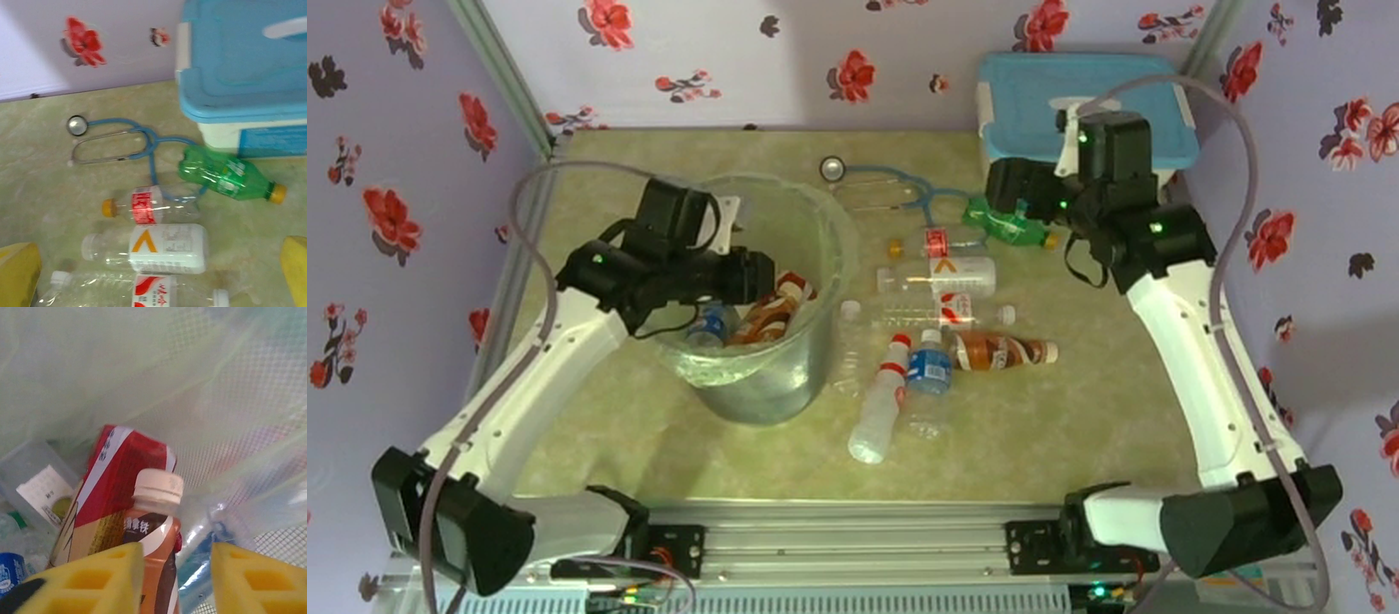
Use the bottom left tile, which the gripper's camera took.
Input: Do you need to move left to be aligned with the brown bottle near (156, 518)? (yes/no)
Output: yes
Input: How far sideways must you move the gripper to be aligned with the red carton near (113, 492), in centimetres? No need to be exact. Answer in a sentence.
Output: The side-to-side move that centers the gripper on the red carton near (113, 492) is 4 cm to the left.
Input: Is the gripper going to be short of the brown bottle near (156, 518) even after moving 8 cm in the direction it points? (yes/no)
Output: no
